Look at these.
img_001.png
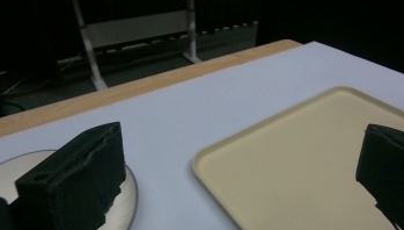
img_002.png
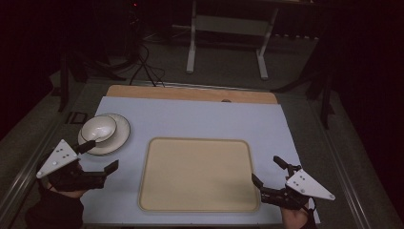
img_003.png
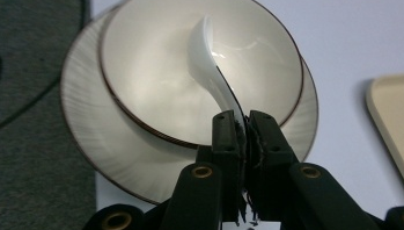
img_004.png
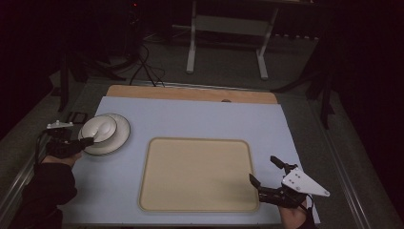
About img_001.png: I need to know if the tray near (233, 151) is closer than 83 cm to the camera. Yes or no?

yes

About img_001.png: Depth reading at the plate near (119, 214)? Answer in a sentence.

The plate near (119, 214) sits about 26.0 cm away.

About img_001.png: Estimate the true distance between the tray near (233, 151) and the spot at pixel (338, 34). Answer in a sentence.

They're about 100.3 cm apart.

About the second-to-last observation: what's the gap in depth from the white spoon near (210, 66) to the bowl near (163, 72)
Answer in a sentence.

It's 3.6 cm deeper.

